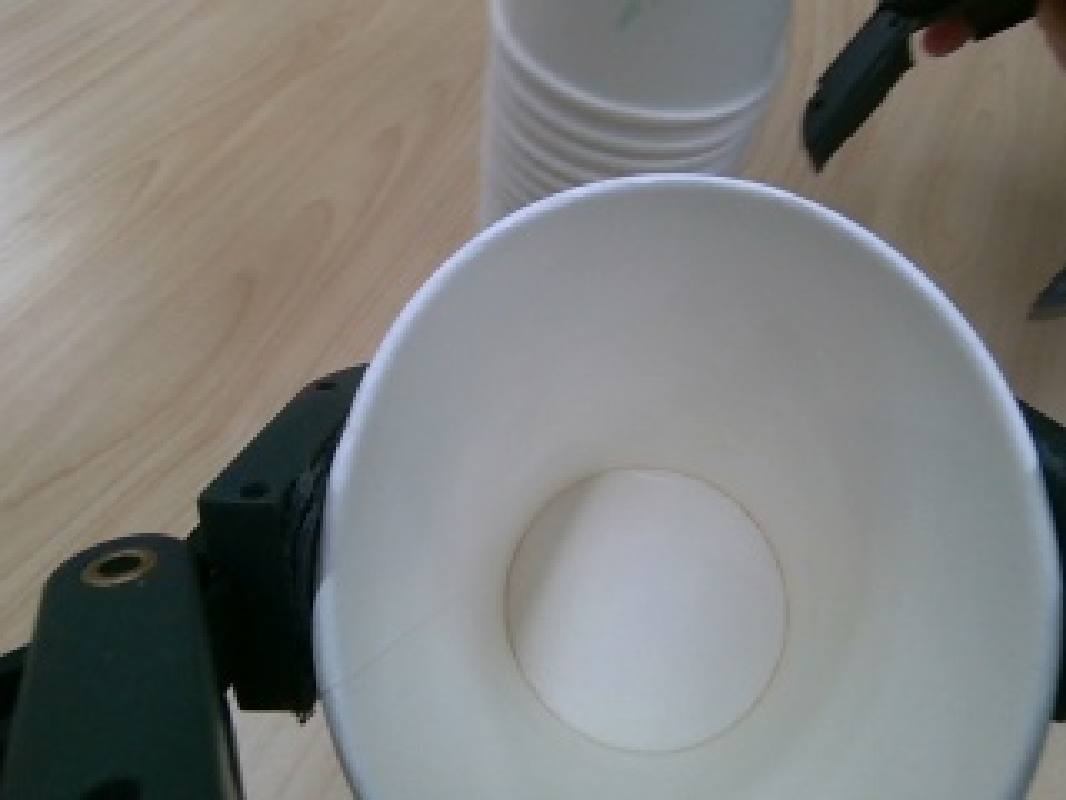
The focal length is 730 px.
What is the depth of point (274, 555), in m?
0.069
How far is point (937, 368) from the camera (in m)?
0.079
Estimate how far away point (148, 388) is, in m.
0.220
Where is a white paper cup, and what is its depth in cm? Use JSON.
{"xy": [691, 575], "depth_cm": 12.5}
